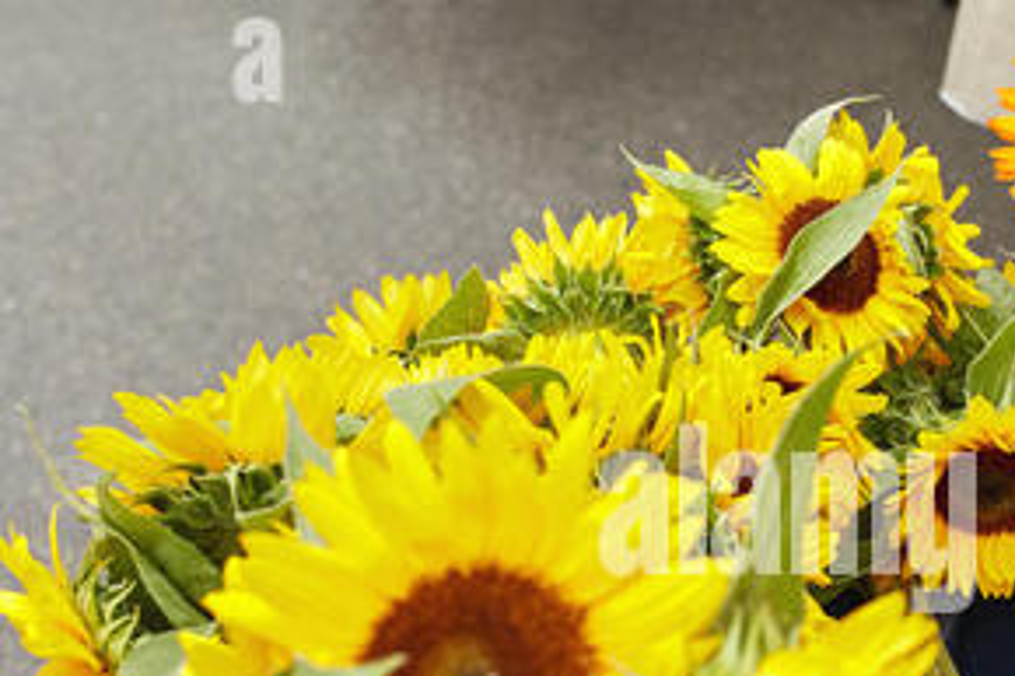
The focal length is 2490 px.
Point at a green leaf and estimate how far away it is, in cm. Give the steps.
Position in the image: (789, 499)
Edges: (768, 604), (845, 355)
Span in the image = √((845 - 768)² + (604 - 355)²) = 261 px
Actual span ≈ 8.9 cm
Depth = focal length × actual span / span in the image = 2490 × 8.9 / 261 = 84.9 cm
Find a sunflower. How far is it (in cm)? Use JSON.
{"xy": [456, 642], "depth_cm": 80.8}
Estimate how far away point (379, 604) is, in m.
0.80
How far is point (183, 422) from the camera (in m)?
0.94
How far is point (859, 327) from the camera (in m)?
1.12
